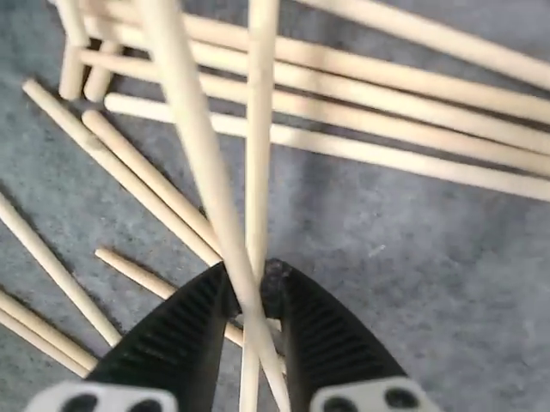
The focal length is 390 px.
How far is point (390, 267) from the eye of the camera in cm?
13.9

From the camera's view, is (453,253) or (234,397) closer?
(453,253)

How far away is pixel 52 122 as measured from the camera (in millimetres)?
125

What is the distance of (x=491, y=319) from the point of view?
0.147 metres

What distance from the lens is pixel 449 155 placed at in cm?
11.6

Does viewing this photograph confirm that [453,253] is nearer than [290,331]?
No

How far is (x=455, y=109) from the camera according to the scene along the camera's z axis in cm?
10.7

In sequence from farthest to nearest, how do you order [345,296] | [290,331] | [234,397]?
[234,397] → [345,296] → [290,331]

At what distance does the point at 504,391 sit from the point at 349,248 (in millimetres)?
99

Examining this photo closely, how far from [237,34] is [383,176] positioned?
60mm

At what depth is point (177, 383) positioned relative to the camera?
0.081 meters

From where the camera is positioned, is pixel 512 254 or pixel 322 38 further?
pixel 512 254

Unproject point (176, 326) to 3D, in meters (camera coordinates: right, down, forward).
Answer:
(-0.026, 0.030, 0.096)

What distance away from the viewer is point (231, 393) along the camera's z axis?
0.179 m

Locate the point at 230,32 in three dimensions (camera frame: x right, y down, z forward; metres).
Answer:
(-0.014, -0.045, 0.101)

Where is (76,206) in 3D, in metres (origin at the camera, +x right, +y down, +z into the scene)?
(-0.074, 0.000, 0.139)

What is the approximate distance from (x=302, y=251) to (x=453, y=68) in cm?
7.5

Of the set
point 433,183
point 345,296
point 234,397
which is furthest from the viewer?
point 234,397

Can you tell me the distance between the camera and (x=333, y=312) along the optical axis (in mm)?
104

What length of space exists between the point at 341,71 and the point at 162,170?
0.066m

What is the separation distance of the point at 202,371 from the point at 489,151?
0.096 metres

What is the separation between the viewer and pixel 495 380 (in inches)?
6.36

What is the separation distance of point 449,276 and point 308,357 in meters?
0.074
